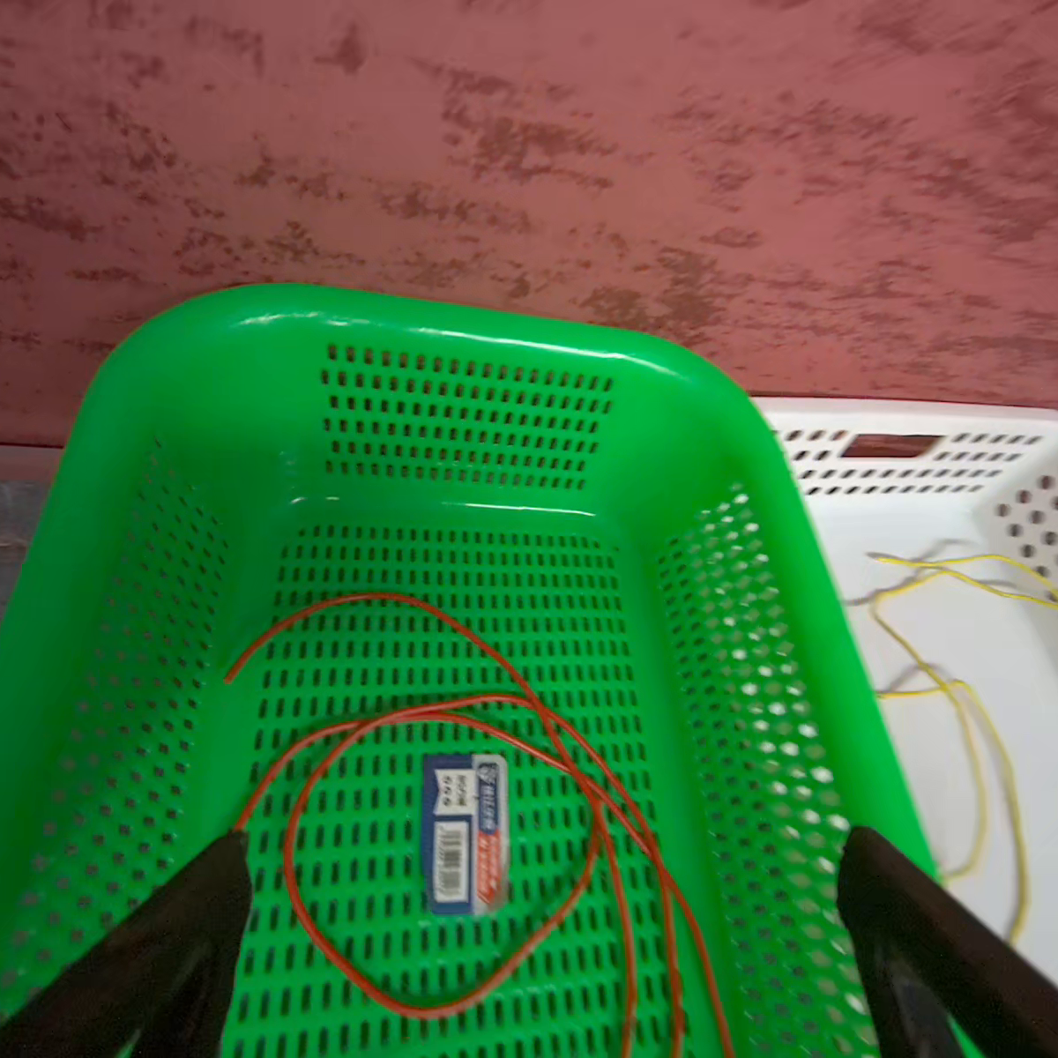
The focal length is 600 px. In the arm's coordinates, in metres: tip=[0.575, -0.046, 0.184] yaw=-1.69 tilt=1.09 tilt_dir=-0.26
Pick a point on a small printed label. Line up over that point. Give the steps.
Small printed label: at (465, 832)
Where the gripper would land: (440, 921)
Offset right in the picture ≈ 0.008 m
Offset up in the picture ≈ 0.028 m
Picture right, in the arm's axes = (cos(yaw), sin(yaw)) = (cos(-1.69), sin(-1.69)) = (-0.119, -0.993)
Picture up, in the arm's axes = (-sin(yaw), cos(yaw)) = (0.993, -0.119)
Move = offset right * picture right + offset up * picture up = 0.008 * (-0.119, -0.993) + 0.028 * (0.993, -0.119) = (0.027, -0.011) m
Goal = tip + move = (0.575, -0.046) + (0.027, -0.011) = (0.602, -0.057) m
Length of the move = sqrt(0.027^2 + (-0.011)^2) = 0.029 m
Lined up already (within 0.02 m)? 0.029 >= 0.02, so no
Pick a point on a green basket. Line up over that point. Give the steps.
Green basket: at (437, 317)
Where the gripper would land: (440, 921)
Offset right in the picture ≈ -0.030 m
Offset up in the picture ≈ 0.198 m
Picture right, in the arm's axes = (cos(yaw), sin(yaw)) = (cos(-1.69), sin(-1.69)) = (-0.119, -0.993)
Picture up, in the arm's axes = (-sin(yaw), cos(yaw)) = (0.993, -0.119)
Move = offset right * picture right + offset up * picture up = -0.030 * (-0.119, -0.993) + 0.198 * (0.993, -0.119) = (0.200, 0.006) m
Goal = tip + move = (0.575, -0.046) + (0.200, 0.006) = (0.775, -0.040) m
Length of the move = sqrt(0.200^2 + 0.006^2) = 0.200 m
Lined up already (within 0.02 m)? 0.200 >= 0.02, so no
